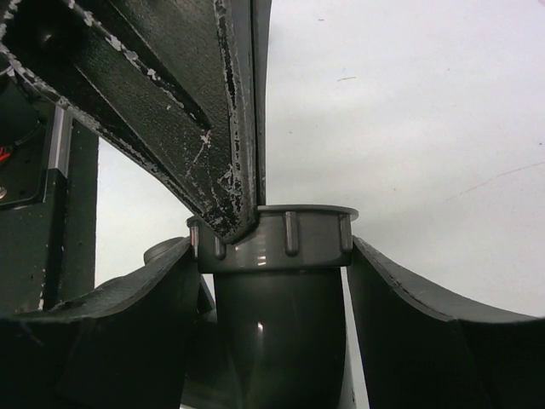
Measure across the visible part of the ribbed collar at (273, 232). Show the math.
Actual size ≈ 2.1 cm
Edges: (272, 206), (276, 270)
Apparent size = √((276 - 272)² + (270 - 206)²) = 64 px
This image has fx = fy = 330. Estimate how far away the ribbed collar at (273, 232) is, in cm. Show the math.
Depth = focal length · actual size / apparent size = 330 · 2.1 / 64 = 10.8 cm
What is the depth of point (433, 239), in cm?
31.6
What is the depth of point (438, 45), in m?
0.49
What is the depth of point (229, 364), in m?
0.12
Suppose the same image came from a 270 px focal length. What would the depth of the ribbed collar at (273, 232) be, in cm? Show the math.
Depth = focal length · actual size / apparent size = 270 · 2.1 / 64 = 8.9 cm
